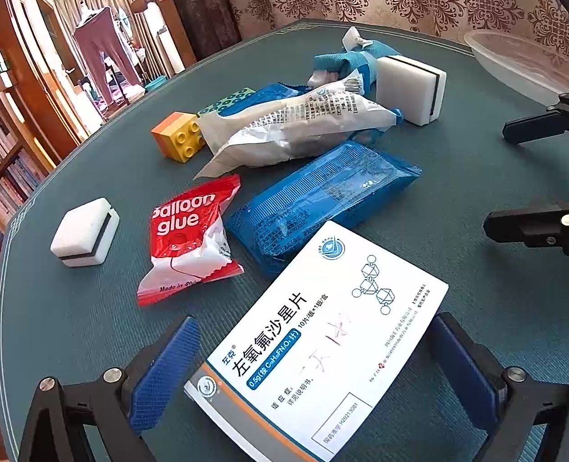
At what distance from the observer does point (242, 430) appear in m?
0.082

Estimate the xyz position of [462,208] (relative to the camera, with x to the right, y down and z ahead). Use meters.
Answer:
(0.103, -0.013, 0.137)

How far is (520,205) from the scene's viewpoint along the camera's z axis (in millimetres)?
126

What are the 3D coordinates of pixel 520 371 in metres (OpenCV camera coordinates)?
(0.071, 0.044, 0.054)

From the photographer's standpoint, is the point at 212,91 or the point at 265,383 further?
the point at 212,91

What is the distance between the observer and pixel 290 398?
8.7cm

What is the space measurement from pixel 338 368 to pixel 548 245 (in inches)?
4.26

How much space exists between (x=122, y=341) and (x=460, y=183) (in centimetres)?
23.2

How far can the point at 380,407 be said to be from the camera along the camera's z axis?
0.093m

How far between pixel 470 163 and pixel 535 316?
11.1cm

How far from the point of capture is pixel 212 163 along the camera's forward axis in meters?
0.169

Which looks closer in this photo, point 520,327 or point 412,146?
point 520,327

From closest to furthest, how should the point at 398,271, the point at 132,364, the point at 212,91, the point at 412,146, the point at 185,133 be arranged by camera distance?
the point at 132,364 < the point at 398,271 < the point at 412,146 < the point at 185,133 < the point at 212,91

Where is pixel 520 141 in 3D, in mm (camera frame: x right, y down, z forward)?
(179, -72, 149)

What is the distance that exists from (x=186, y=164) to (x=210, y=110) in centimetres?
6.7

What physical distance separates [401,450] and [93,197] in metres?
0.336

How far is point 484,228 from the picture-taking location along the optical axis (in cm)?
11.8

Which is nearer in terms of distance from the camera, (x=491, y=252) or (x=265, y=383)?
(x=265, y=383)

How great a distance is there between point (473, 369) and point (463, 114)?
8.39 inches

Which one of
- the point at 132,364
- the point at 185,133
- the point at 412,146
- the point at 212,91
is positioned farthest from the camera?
the point at 212,91

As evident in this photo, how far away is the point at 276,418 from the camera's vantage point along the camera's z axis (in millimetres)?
83

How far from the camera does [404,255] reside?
0.131 meters

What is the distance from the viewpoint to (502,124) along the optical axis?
17.1 centimetres
